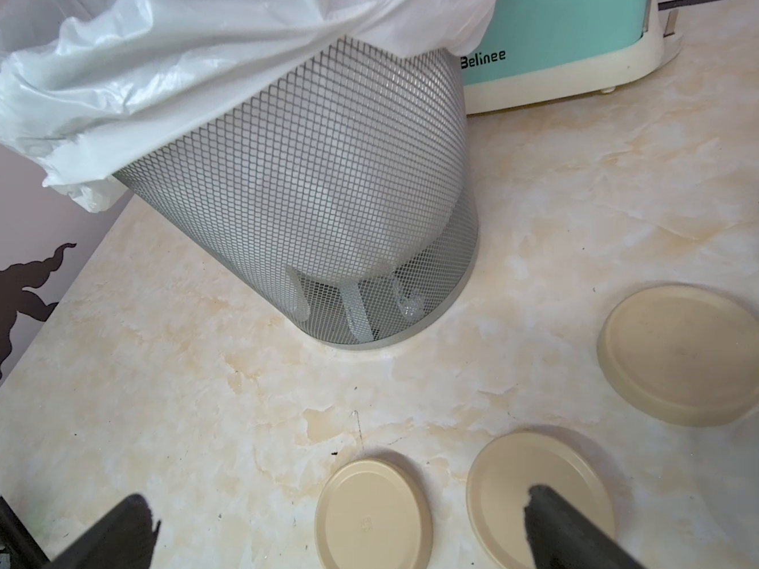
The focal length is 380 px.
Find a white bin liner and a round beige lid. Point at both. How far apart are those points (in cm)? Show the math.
White bin liner: pixel (118, 54), depth ≈ 12.5 cm
Round beige lid: pixel (373, 525), depth ≈ 27.7 cm
Difference in the image plane ≈ 24.8 cm
Depth difference = 27.7 - 12.5 = 15.2 cm
Distance = √(difference in the image plane² + depth difference²) = √(24.8² + 15.2²) = 29.1 cm
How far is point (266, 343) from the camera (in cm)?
41.3
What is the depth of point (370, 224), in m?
0.238
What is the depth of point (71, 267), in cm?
69.8
